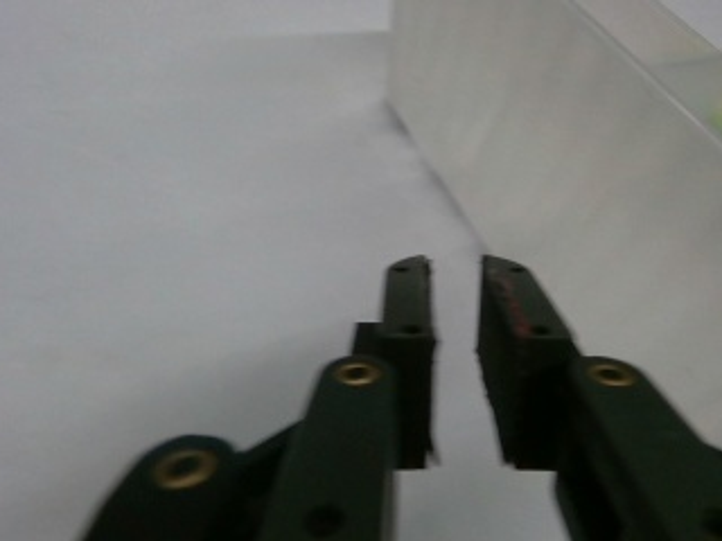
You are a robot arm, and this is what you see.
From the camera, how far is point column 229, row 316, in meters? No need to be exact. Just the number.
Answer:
0.16
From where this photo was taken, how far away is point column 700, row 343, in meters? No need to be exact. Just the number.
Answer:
0.10
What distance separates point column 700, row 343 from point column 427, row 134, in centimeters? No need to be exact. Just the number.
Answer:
13
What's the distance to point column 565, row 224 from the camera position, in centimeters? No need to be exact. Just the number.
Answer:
15
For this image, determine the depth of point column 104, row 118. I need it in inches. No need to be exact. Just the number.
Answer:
8
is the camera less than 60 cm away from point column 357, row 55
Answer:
Yes.
